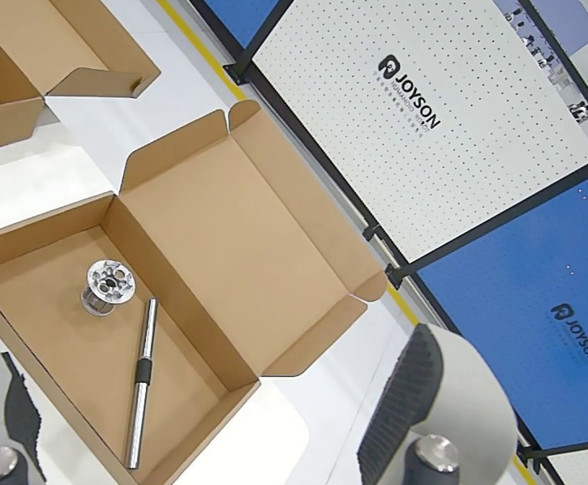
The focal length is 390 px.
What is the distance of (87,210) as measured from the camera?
0.453 meters

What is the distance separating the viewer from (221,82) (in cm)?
186.1

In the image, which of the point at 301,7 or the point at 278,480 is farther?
the point at 301,7

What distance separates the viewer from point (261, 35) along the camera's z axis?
6.250 feet

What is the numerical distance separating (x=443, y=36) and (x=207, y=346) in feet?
5.672

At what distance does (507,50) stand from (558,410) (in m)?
1.734

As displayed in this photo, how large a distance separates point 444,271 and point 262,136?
1686mm

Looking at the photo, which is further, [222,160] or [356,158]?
[356,158]

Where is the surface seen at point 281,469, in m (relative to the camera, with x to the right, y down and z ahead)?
(-0.015, 0.314, 0.501)

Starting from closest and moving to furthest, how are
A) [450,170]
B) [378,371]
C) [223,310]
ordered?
[223,310] → [378,371] → [450,170]

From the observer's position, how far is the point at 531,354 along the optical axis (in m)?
2.037

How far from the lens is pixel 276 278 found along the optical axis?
0.543 metres

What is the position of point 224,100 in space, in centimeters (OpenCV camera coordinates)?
(-31.1, -60.8, 178.1)

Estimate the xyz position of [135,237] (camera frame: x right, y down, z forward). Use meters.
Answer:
(-0.203, -0.005, 0.481)

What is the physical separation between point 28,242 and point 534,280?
2.083 metres

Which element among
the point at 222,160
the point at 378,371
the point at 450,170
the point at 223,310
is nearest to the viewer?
the point at 223,310

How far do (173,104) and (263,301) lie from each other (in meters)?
1.244

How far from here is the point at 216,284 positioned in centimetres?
49.6

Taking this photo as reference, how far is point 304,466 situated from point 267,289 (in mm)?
942

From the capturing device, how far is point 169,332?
0.488 m

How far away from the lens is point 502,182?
188.5cm

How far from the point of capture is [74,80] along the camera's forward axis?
0.505m

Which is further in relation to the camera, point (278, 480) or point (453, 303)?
point (453, 303)
